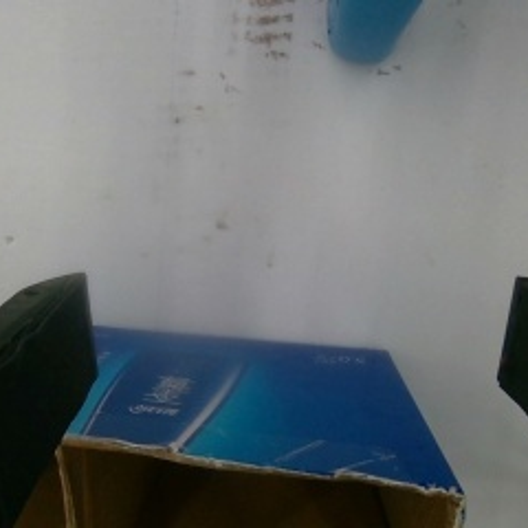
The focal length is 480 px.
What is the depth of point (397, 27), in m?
0.267
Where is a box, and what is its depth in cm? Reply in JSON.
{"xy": [234, 432], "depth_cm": 19.7}
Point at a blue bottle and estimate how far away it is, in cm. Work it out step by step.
Pixel: (364, 25)
Opposite edges: (328, 31), (401, 31)
Apparent span = 401 - 328 = 73 px
Real span: about 4.2 cm
Distance from the camera = focal length * real span / apparent span = 480 * 4.2 / 73 = 27.6 cm
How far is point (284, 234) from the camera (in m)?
0.323
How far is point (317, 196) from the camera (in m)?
0.318
